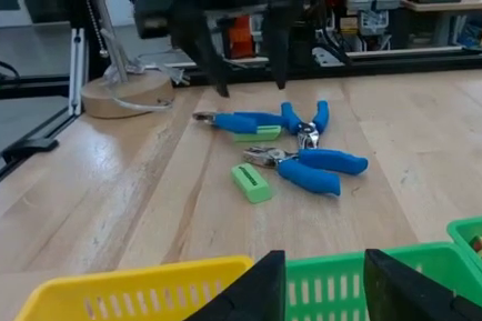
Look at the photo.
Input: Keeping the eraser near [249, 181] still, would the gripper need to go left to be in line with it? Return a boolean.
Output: true
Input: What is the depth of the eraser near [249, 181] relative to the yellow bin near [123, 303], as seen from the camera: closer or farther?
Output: farther
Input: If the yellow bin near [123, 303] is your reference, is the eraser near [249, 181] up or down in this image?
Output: up
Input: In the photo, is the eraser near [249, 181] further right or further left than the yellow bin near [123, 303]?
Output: right
